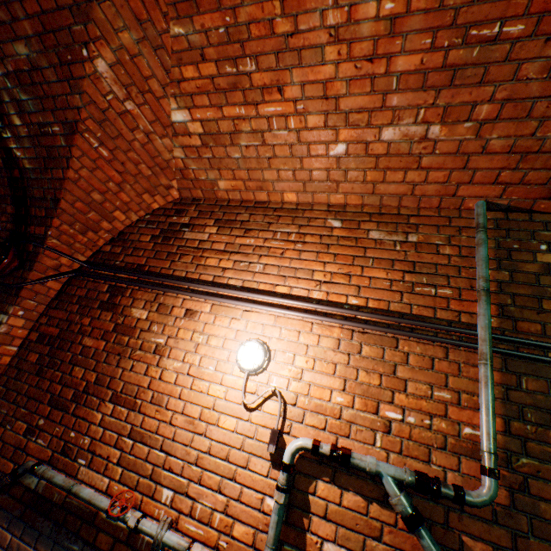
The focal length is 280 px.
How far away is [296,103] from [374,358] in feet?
6.42

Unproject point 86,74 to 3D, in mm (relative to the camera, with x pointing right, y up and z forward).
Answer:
(-1420, 1511, 2070)

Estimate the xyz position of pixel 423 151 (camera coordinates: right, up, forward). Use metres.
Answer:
(1.10, 0.92, 2.05)

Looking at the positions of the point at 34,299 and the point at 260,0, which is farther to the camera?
the point at 34,299

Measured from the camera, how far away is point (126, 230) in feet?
10.5

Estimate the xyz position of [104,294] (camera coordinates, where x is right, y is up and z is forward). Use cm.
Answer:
(-178, -19, 287)

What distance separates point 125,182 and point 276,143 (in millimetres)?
1654

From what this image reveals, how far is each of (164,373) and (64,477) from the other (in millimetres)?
983

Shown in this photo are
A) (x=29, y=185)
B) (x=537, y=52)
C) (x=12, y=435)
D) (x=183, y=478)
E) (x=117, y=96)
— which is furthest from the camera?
(x=29, y=185)

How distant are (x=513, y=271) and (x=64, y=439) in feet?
12.4

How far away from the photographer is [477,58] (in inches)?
61.7

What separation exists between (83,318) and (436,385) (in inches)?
126

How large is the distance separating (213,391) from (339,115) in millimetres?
2293

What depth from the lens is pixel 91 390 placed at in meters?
2.42

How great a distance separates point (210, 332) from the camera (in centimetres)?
238

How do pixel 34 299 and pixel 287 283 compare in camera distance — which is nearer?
pixel 287 283

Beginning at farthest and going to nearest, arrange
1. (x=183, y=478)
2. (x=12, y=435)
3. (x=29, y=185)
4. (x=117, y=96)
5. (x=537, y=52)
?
1. (x=29, y=185)
2. (x=12, y=435)
3. (x=117, y=96)
4. (x=183, y=478)
5. (x=537, y=52)

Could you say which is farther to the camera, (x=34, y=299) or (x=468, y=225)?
(x=34, y=299)

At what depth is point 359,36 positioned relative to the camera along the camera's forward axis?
164 centimetres

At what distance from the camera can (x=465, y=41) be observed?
153 cm

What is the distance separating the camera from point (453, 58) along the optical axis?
160 cm

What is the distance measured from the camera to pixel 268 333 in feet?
7.40

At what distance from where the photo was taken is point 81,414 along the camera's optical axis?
2344 mm
